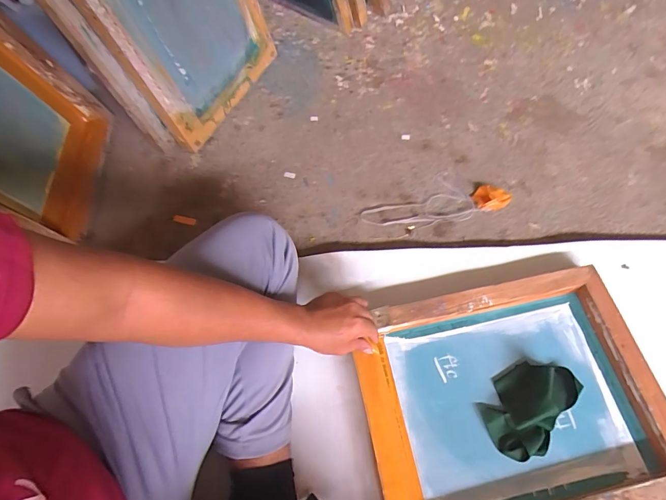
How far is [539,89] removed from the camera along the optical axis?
918 mm

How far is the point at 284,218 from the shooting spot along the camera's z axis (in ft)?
2.601

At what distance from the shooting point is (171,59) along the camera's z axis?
74.5 cm

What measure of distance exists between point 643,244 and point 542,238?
0.654 ft

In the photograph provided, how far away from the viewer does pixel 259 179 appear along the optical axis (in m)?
0.844

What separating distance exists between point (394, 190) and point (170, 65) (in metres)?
0.492

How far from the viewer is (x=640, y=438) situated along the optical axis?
569 mm

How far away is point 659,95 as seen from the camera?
89.8 cm

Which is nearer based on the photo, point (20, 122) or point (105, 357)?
point (105, 357)

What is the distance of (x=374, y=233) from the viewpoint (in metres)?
0.780

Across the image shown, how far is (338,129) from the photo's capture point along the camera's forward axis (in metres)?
0.883

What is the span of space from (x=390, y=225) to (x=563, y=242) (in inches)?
13.64

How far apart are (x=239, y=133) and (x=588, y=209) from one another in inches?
30.85

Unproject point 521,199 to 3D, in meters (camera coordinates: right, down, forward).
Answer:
(0.407, -0.108, 0.802)

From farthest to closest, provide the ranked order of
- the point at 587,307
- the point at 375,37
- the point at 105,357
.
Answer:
the point at 375,37, the point at 587,307, the point at 105,357

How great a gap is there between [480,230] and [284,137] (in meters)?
0.479

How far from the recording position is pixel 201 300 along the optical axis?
0.458 metres

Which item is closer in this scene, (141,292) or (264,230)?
(141,292)

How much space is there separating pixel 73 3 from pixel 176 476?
0.687m

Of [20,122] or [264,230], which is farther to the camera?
[20,122]

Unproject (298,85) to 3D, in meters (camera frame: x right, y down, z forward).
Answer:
(-0.081, -0.400, 0.946)

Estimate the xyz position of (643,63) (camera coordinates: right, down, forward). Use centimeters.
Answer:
(81.2, -48.9, 94.9)

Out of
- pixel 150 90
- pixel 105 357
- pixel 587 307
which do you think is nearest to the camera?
pixel 105 357
